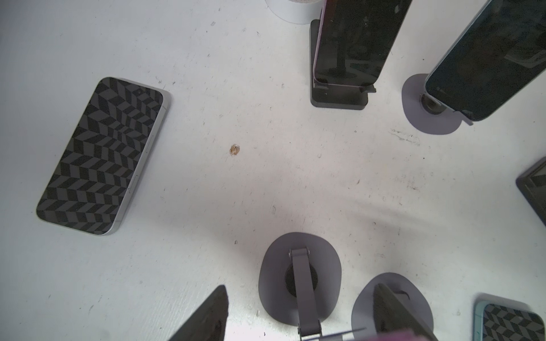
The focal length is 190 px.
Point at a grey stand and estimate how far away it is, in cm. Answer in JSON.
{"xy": [435, 120], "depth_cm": 25.0}
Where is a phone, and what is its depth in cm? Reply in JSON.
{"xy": [88, 193], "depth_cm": 18.3}
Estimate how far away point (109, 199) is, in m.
0.18
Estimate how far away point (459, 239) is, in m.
0.22
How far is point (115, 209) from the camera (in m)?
0.18
